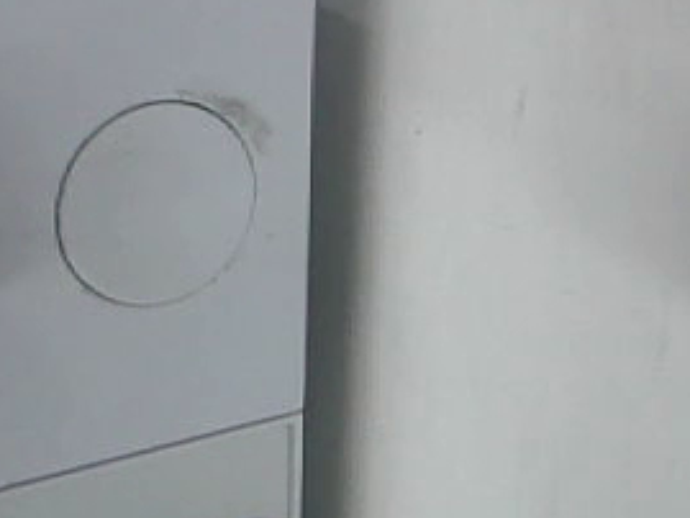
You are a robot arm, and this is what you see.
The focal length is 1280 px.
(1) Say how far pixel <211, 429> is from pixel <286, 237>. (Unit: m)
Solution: My estimate is 0.038 metres.
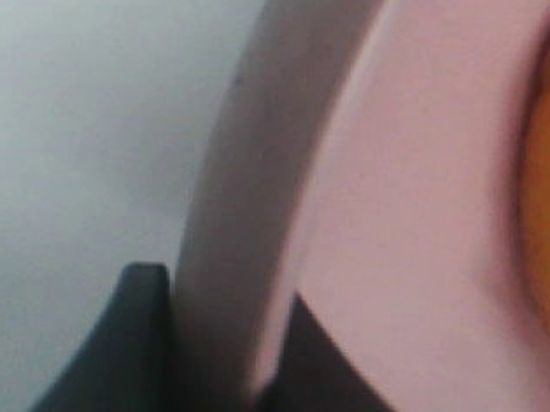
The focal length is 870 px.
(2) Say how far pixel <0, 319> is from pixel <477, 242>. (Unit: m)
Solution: My estimate is 0.150 metres.
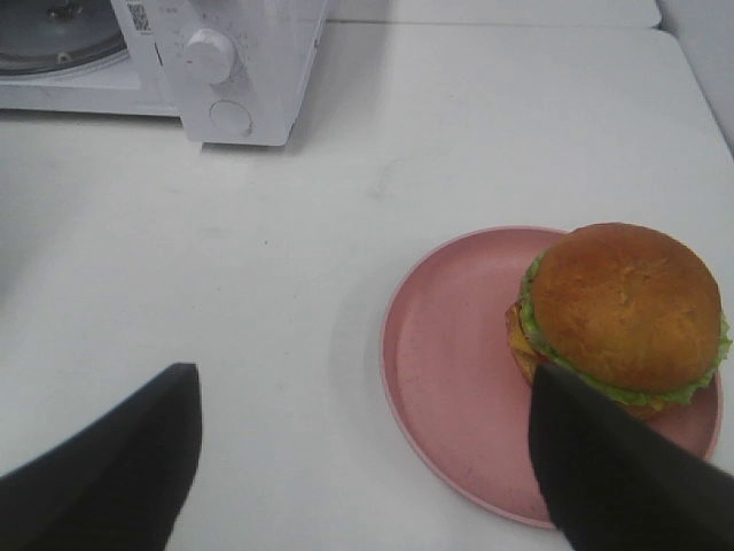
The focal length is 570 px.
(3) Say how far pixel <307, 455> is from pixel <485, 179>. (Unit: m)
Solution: My estimate is 0.282 metres.
